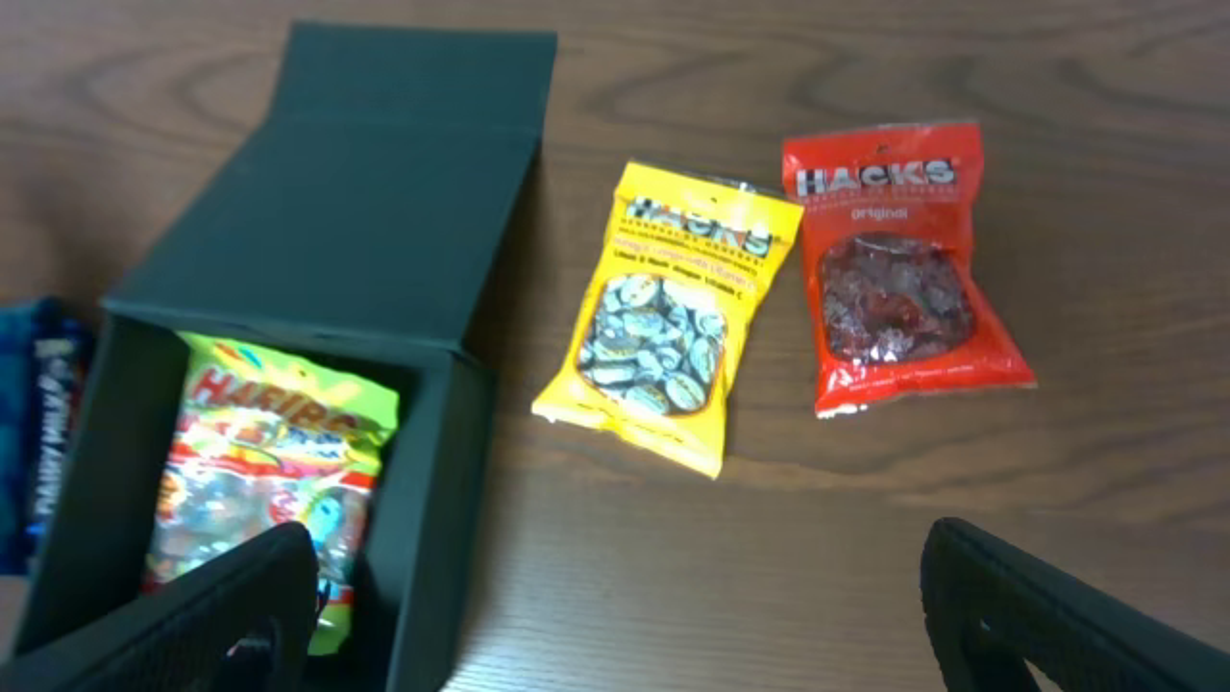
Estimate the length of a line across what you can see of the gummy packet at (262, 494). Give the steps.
Actual span ≈ 12.2 cm
Edges: (165, 472), (364, 518)
Span in pixels = √((364 - 165)² + (518 - 472)²) = 204 px
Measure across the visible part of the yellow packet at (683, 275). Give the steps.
Actual span ≈ 16.6 cm
Edges: (626, 438), (716, 183)
Span in pixels = √((716 - 626)² + (438 - 183)²) = 270 px
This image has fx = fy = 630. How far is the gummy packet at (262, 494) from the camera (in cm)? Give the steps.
Distance = focal length × actual span / span in pixels = 630 × 12.2 / 204 = 37.7 cm
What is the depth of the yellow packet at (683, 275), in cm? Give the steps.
Distance = focal length × actual span / span in pixels = 630 × 16.6 / 270 = 38.7 cm
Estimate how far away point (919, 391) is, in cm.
34.3
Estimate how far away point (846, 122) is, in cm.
40.1
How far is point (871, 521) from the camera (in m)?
0.350
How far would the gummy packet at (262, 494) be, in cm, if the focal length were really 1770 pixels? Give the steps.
Distance = focal length × actual span / span in pixels = 1770 × 12.2 / 204 = 105.9 cm
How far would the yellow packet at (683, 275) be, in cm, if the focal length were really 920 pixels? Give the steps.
Distance = focal length × actual span / span in pixels = 920 × 16.6 / 270 = 56.6 cm
